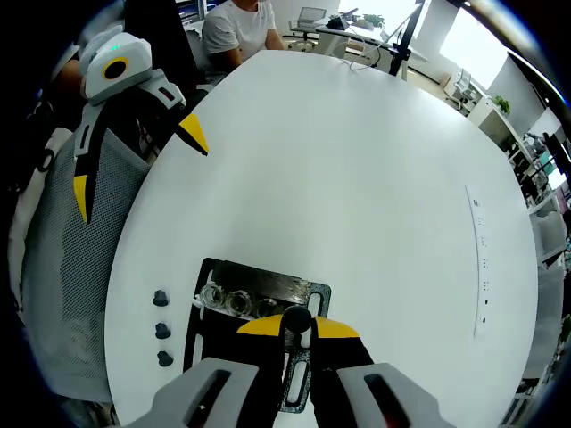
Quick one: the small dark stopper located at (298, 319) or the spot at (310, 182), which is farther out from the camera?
The spot at (310, 182).
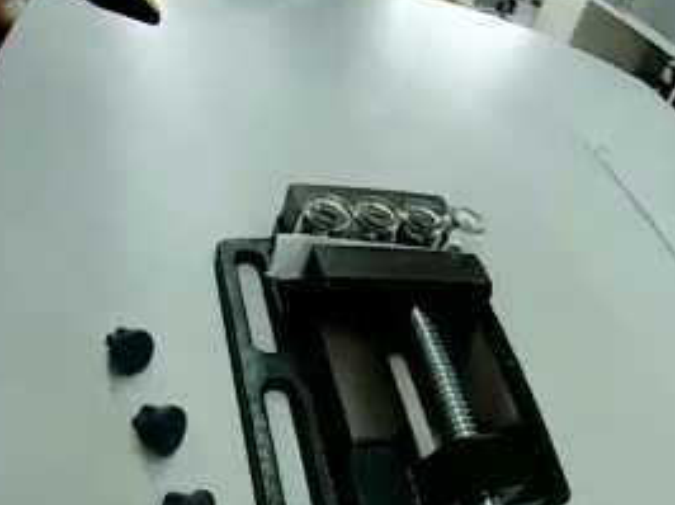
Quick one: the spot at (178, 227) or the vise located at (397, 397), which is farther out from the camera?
The spot at (178, 227).
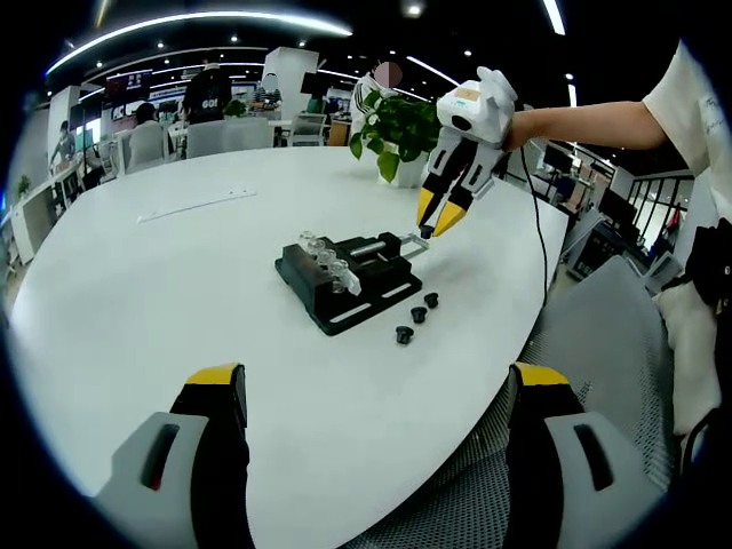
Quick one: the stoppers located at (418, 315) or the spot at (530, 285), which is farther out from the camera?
The spot at (530, 285).
